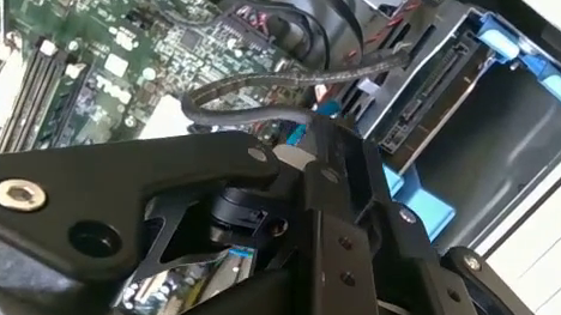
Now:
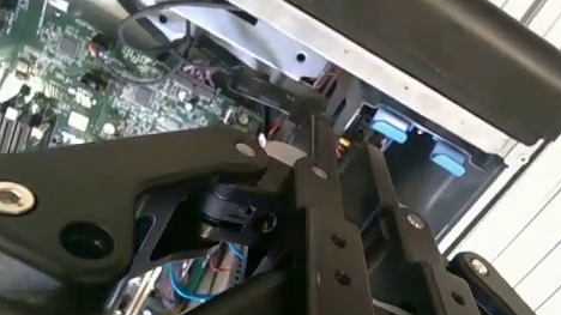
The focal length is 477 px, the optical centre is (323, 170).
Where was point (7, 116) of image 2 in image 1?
[42, 51]
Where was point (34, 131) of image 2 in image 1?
[69, 68]
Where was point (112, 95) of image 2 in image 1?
[156, 37]
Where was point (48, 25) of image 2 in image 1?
out of view
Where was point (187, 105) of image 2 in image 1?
[236, 53]
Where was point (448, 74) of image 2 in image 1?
out of view
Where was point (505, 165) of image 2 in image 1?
out of view
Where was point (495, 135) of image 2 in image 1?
out of view
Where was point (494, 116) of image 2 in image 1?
out of view
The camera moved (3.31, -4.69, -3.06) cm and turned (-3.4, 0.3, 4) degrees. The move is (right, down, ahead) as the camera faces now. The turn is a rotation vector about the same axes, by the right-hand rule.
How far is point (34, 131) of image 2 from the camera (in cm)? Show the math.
Same point in image 1: (69, 68)
Lens distortion: small
Without the rotation = (69, 68) rotated by (3.4, -0.3, -4) degrees = (55, 56)
Shift in y = 56 - 131 = -75 px
Pixels from centre = 56 - 170 = -114 px
Depth = (focal length * move down - pixels from centre * move ahead) / shift = (477 * (-4.69) - (-114) * (-3.06)) / (-75) = (-2237.13 - 348.84) / (-75) = -2585.97 / (-75) = 34.5 cm
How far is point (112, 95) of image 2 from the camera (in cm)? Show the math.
Same point in image 1: (156, 37)
Lens distortion: small
Without the rotation = (156, 37) rotated by (3.4, -0.3, -4) degrees = (140, 18)
Shift in y = 18 - 95 = -77 px
Pixels from centre = 18 - 170 = -152 px
Depth = (focal length * move down - pixels from centre * move ahead) / shift = (477 * (-4.69) - (-152) * (-3.06)) / (-77) = (-2237.13 - 465.12) / (-77) = -2702.25 / (-77) = 35.1 cm
